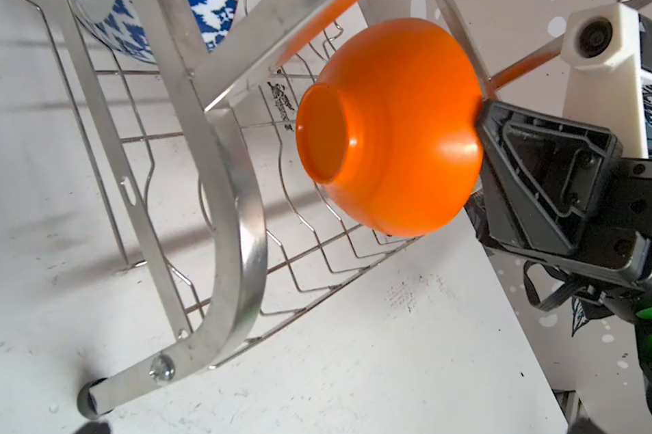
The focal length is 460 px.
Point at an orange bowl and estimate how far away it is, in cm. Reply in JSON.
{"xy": [389, 147], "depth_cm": 21.2}
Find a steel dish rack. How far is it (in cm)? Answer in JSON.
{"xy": [252, 213], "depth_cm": 13.8}
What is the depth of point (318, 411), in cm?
31.8
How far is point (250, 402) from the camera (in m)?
0.283
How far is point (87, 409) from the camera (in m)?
0.212
